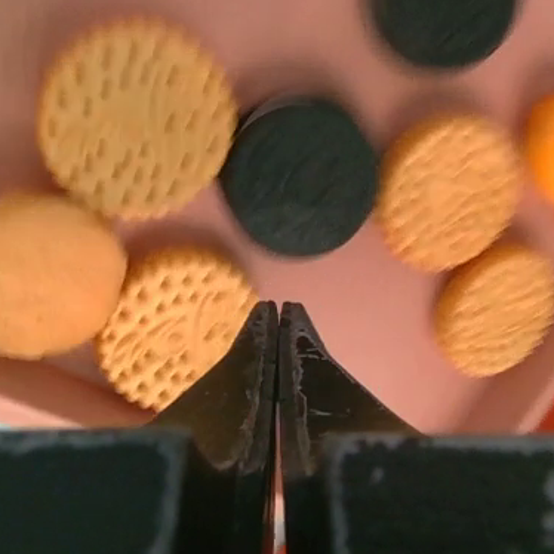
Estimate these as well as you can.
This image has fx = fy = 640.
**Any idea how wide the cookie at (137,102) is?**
~4.8 cm.

